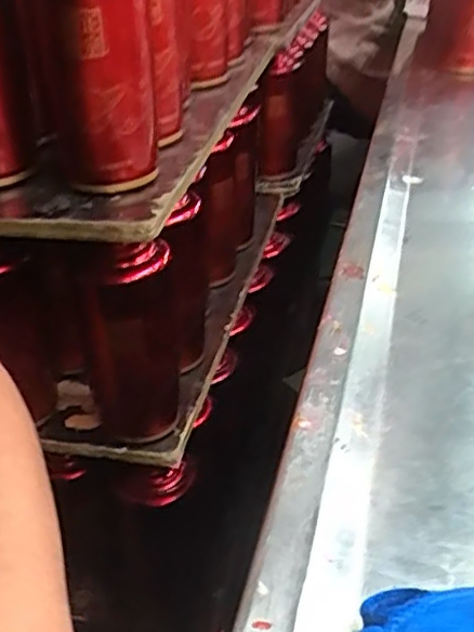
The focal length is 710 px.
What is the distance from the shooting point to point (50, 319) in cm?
65.0

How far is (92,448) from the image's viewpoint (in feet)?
2.02

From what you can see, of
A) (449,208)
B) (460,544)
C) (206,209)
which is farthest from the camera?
(449,208)

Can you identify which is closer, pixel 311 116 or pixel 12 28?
pixel 12 28

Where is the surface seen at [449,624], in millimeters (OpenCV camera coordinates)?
(74, 107, 246)

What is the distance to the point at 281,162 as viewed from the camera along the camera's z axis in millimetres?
1063

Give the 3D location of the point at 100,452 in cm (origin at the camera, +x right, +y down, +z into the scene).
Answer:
(-12.1, 12.2, 61.7)

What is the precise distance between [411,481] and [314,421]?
59 millimetres

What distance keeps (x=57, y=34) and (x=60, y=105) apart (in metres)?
0.05

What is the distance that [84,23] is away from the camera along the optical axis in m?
0.45

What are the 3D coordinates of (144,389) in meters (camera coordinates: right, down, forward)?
(-0.075, 0.059, 0.569)

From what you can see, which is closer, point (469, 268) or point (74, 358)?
point (74, 358)

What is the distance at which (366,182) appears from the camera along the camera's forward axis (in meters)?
0.66

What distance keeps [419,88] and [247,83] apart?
23.4 centimetres

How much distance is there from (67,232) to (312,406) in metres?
0.21

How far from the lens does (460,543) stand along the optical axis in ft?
1.04

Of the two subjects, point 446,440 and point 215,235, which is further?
point 215,235

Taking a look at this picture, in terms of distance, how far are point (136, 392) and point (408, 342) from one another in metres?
0.23

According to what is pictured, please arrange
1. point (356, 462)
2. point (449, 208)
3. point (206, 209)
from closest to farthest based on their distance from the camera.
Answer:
point (356, 462), point (206, 209), point (449, 208)

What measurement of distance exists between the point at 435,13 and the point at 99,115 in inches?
23.59

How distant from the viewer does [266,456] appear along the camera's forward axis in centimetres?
88.3

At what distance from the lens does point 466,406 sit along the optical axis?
15.73 inches

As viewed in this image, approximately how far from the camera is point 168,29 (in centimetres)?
54.2
